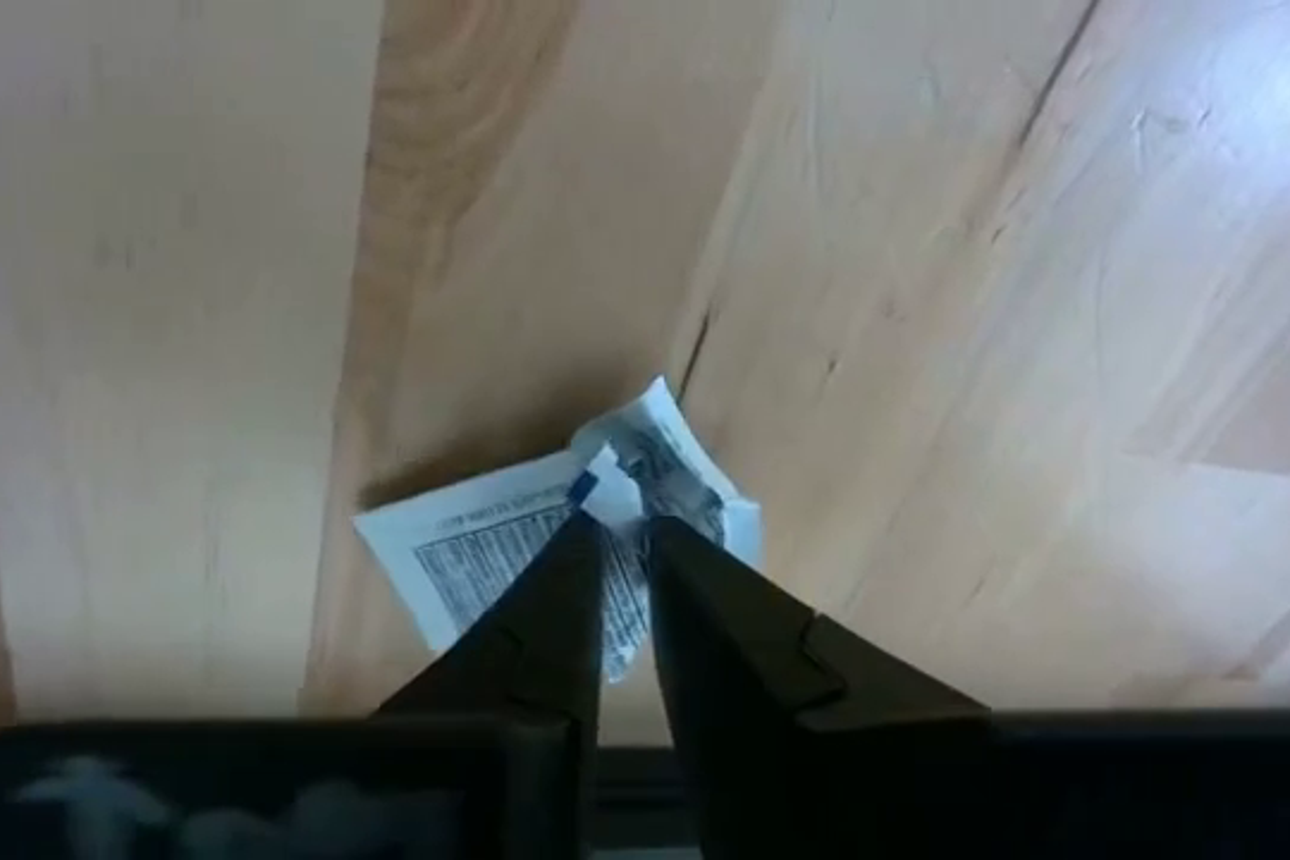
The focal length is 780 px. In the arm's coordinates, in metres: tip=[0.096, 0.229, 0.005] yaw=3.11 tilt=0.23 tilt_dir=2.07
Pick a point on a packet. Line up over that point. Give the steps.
Packet: at (452, 548)
Going straight down, the gripper lands at: (626, 495)
Offset right in the picture ≈ -0.027 m
Offset up in the picture ≈ -0.006 m
Picture right, in the arm's axes = (cos(yaw), sin(yaw)) = (cos(3.11), sin(3.11)) = (-1.000, 0.032)
Picture up, in the arm's axes = (-sin(yaw), cos(yaw)) = (-0.032, -1.000)
Move = offset right × picture right + offset up × picture up = -0.027 × (-1.000, 0.032) + (-0.006) × (-0.032, -1.000) = (0.027, 0.005) m
New position = tip + move = (0.096, 0.229) + (0.027, 0.005) = (0.123, 0.234) m
Distance to move = √(0.027² + 0.005²) = 0.027 m
Lined up before the move (within 0.02 m)? 0.027 ≥ 0.02, so no
